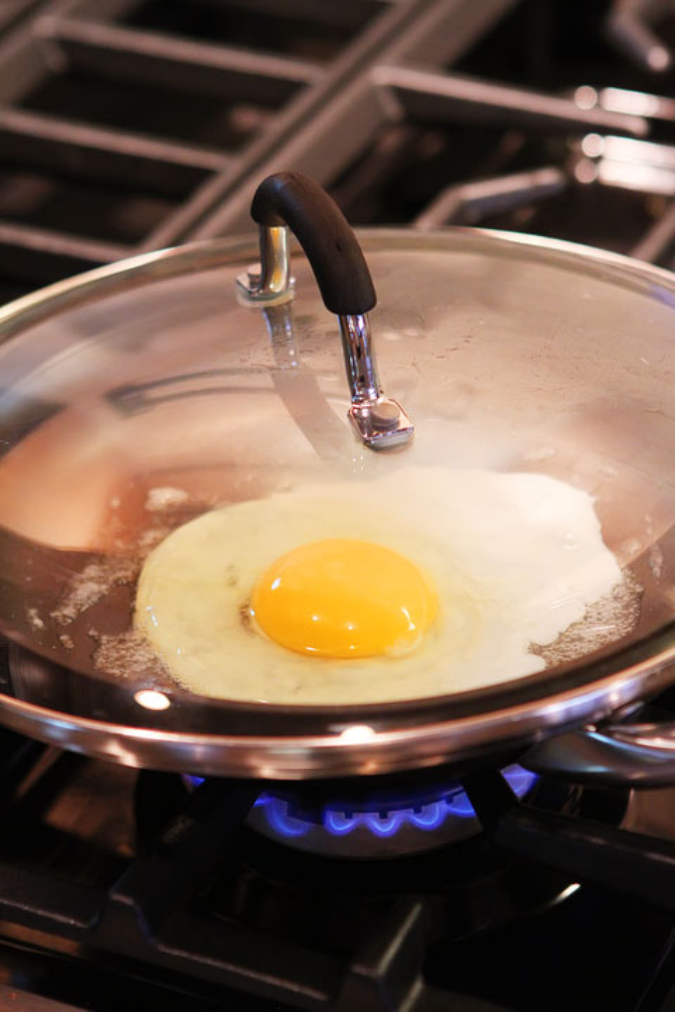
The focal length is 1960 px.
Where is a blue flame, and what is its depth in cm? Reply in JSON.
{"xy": [388, 814], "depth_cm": 46.0}
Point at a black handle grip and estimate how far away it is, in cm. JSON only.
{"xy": [318, 239], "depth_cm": 45.1}
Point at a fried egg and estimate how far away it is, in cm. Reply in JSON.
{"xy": [376, 585], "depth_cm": 44.3}
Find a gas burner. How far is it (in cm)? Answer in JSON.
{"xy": [373, 818], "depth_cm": 46.0}
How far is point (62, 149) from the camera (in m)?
0.757
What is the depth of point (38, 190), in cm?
80.0
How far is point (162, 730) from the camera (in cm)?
39.9
